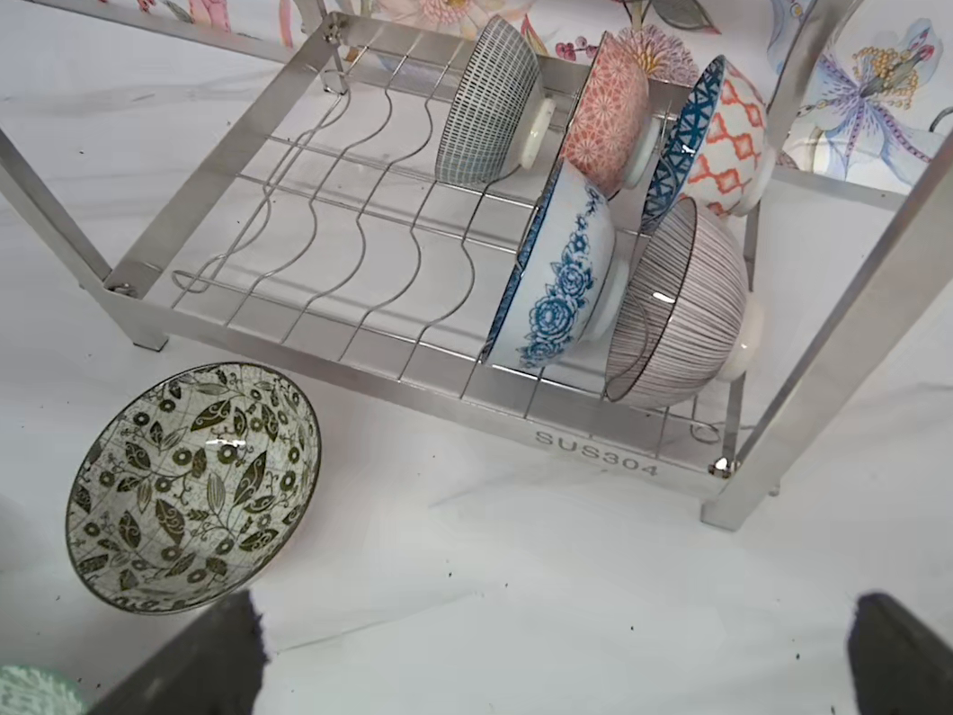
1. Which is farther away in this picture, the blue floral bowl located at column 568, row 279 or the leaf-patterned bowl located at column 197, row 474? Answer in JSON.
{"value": "leaf-patterned bowl"}
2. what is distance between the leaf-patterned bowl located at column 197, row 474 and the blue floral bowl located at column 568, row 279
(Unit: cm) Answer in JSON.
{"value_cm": 23.6}
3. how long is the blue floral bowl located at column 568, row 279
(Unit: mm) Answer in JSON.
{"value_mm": 93}
